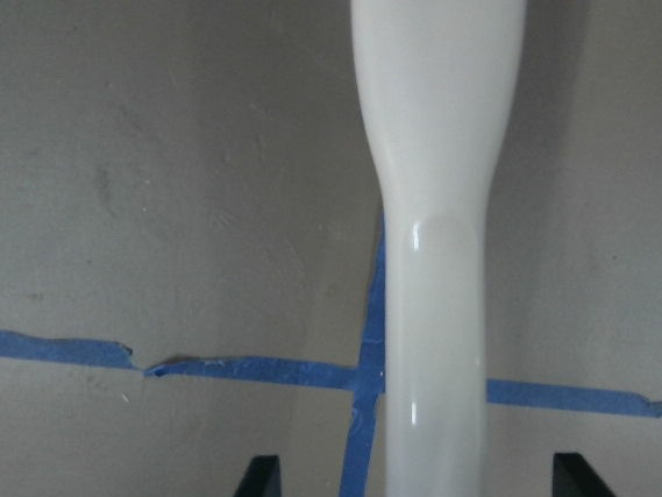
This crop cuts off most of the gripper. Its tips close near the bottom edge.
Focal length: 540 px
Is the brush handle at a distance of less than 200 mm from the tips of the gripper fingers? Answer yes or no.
Yes

